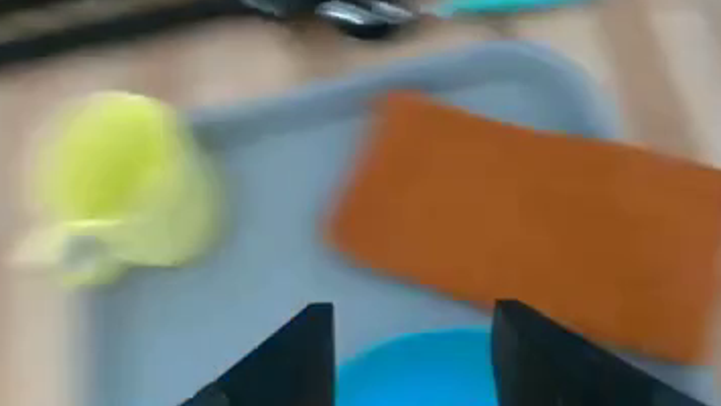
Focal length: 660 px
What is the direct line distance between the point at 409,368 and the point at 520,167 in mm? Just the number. 150
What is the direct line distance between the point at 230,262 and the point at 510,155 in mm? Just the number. 199
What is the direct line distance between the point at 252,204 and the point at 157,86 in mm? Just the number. 139
